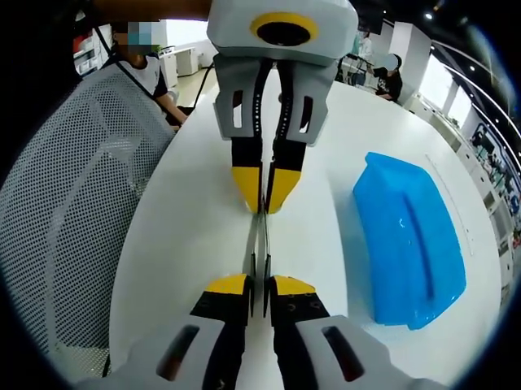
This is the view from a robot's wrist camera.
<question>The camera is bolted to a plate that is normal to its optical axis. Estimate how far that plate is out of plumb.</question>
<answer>Around 53 deg.</answer>
